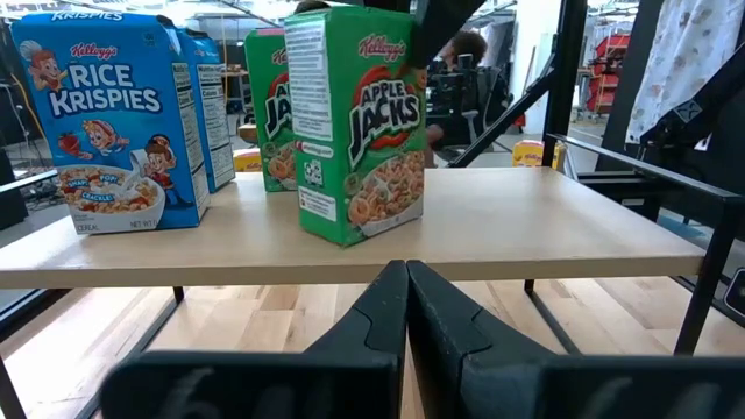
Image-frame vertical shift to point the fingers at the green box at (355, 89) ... up
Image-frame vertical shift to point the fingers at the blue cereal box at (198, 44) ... up
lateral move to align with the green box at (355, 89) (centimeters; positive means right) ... -2.1
